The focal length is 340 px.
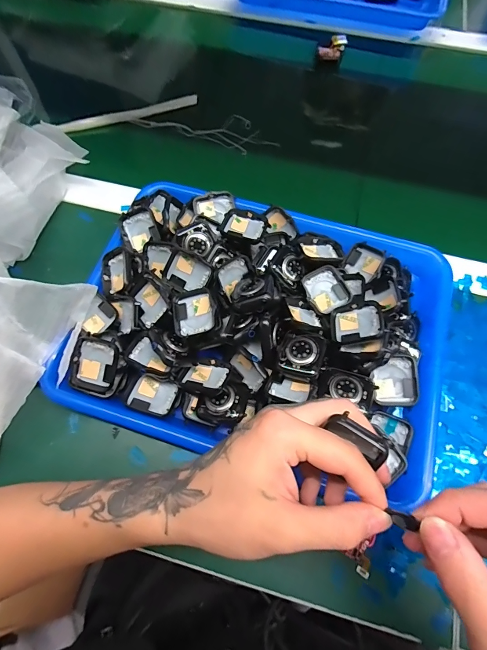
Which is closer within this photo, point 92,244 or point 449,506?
point 449,506

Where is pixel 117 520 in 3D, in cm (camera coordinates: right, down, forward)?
(-7.2, 11.2, 19.7)

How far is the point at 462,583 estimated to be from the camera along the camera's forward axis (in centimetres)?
15.3

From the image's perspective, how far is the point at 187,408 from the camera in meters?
0.298

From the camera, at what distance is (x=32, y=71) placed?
78.4 cm

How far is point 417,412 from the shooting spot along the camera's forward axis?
0.942 feet

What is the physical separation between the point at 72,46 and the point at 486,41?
0.705m

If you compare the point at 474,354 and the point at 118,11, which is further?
the point at 118,11

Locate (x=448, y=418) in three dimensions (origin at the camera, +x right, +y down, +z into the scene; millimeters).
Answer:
(180, 82, 302)

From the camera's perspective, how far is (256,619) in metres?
0.333

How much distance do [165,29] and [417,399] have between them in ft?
2.881

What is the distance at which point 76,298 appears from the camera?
29.7cm

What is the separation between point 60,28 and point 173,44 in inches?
10.82

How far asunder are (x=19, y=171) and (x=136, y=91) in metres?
0.550

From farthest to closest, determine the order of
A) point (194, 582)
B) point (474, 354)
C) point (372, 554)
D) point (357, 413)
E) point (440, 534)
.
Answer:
point (194, 582), point (474, 354), point (372, 554), point (357, 413), point (440, 534)

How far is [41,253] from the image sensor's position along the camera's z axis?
0.371 metres

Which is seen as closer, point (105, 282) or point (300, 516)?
point (300, 516)

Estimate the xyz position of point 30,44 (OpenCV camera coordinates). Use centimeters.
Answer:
(-44.3, -58.4, 71.6)

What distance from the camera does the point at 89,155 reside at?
0.437m

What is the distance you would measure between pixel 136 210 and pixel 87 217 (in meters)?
0.084

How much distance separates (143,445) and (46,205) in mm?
277

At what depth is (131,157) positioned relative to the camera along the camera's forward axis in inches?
19.07

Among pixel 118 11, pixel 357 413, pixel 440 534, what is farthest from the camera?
pixel 118 11
